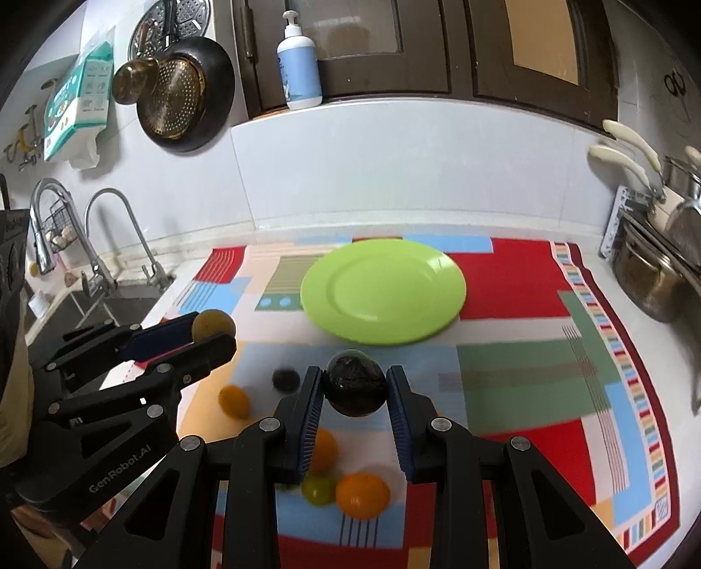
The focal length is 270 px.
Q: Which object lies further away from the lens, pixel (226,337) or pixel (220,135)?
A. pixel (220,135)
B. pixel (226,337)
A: A
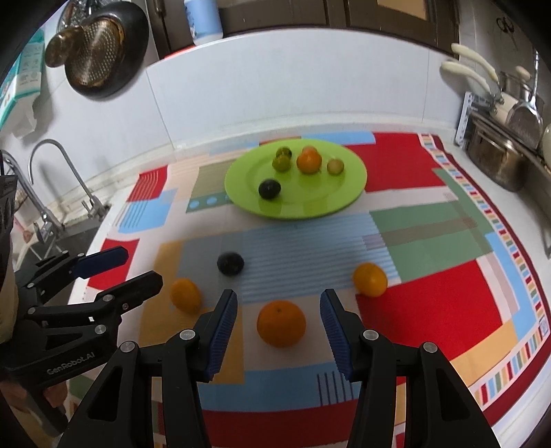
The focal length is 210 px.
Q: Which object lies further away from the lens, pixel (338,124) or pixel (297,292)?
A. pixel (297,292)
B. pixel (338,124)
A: B
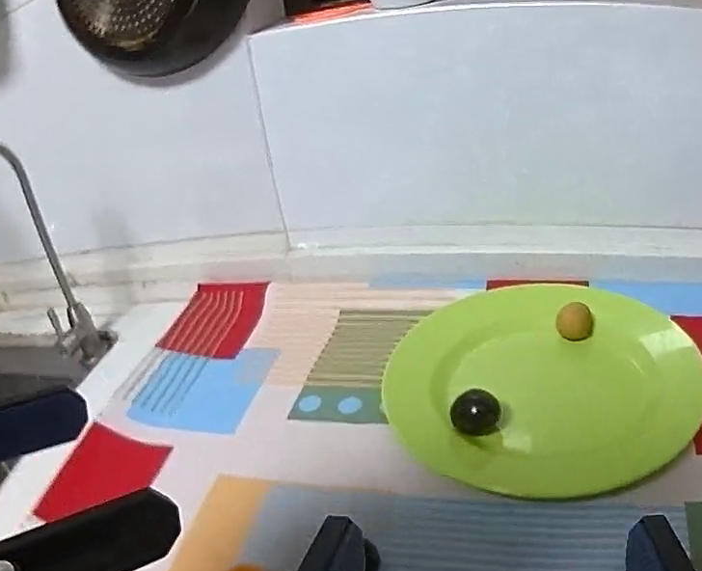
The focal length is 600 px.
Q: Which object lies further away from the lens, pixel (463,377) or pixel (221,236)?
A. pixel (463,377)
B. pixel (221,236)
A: B
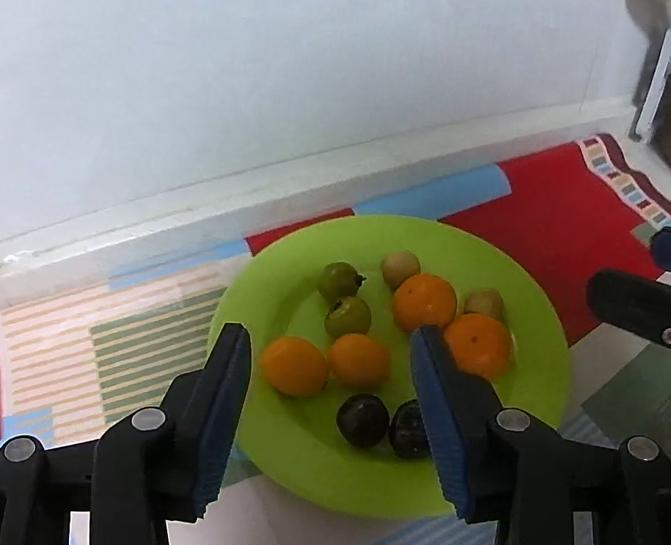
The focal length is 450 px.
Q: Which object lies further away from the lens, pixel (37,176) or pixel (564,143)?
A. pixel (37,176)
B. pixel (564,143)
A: B
